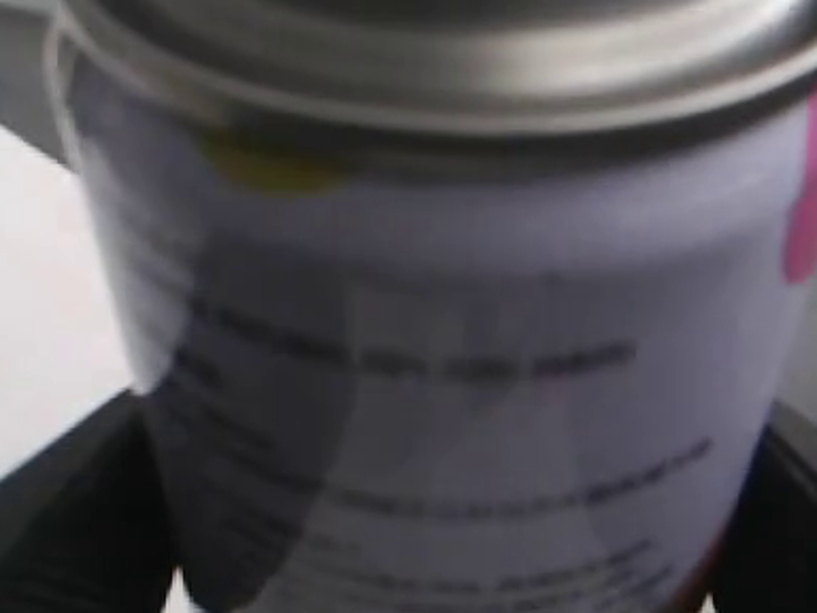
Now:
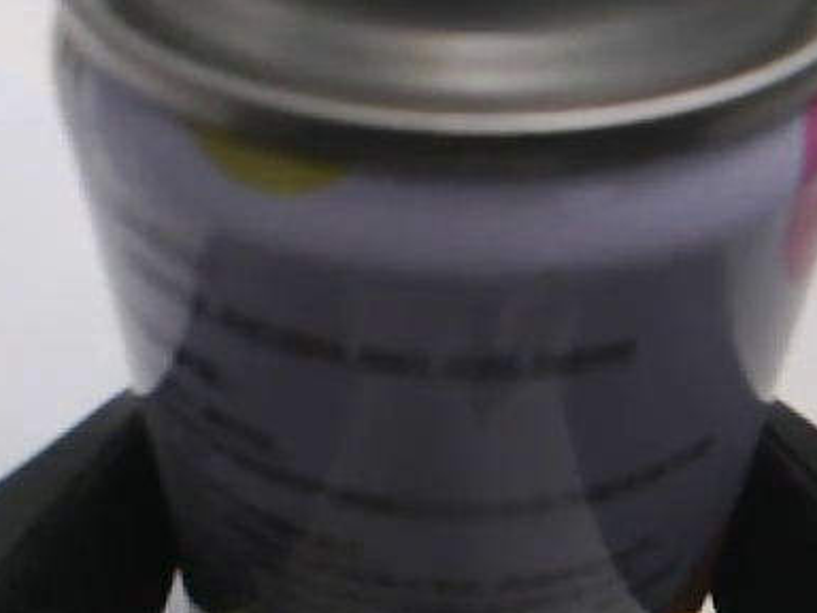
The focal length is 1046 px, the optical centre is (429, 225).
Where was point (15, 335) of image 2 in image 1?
out of view
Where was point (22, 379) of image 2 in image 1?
out of view
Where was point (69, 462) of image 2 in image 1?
on the gripper
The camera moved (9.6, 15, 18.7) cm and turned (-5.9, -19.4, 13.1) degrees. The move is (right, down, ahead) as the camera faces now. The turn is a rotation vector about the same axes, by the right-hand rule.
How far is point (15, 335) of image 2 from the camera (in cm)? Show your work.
Same point in image 1: out of view, so can't triangulate
Estimated depth ≈ 21.8 cm
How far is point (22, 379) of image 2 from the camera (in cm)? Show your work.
Same point in image 1: out of view, so can't triangulate
Estimated depth ≈ 20.9 cm
